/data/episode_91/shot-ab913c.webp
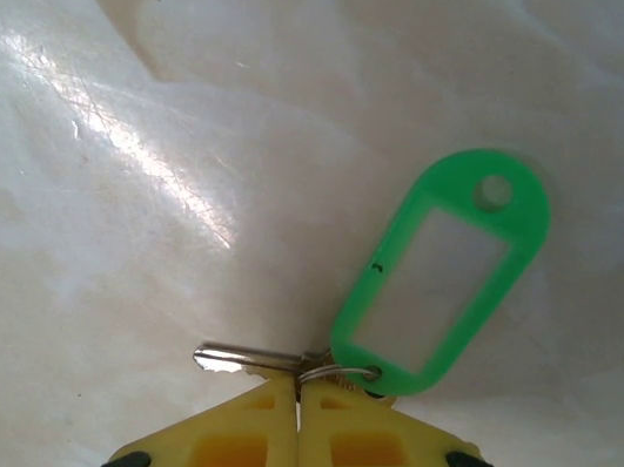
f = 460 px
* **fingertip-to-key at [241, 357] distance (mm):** 15
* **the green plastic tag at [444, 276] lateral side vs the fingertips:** right
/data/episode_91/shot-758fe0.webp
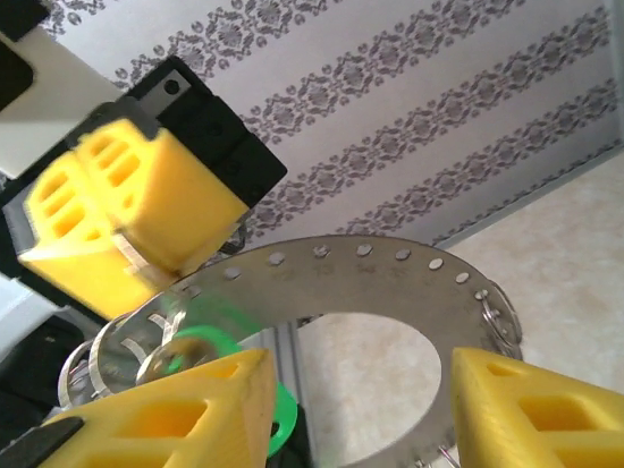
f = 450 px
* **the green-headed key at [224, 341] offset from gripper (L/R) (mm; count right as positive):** -32
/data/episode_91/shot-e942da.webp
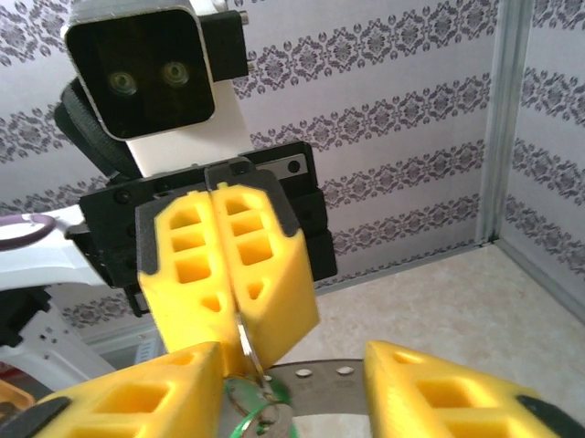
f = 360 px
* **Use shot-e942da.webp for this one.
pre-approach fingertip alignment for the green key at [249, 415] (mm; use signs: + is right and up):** [-12, -12]
